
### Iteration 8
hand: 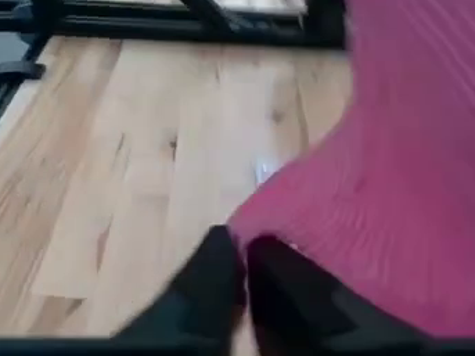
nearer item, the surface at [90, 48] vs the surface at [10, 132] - the surface at [10, 132]

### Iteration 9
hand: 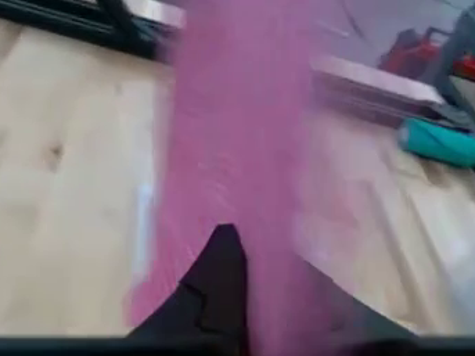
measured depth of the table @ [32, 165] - 370 mm

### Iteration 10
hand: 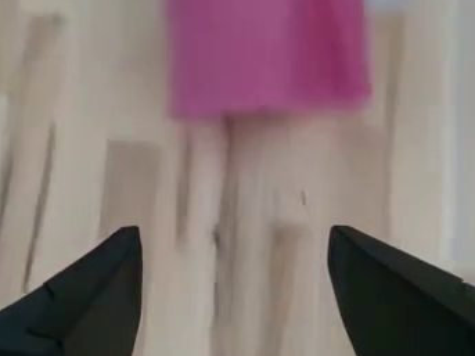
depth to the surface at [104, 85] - 359 mm
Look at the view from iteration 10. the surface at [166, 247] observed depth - 348 mm
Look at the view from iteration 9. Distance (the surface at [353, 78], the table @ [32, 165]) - 530 mm
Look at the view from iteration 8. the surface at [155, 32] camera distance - 578 mm
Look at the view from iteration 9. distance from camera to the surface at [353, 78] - 729 mm
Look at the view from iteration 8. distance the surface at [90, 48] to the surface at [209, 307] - 551 mm
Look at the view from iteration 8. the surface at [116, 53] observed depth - 548 mm
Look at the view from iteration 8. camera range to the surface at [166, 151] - 422 mm
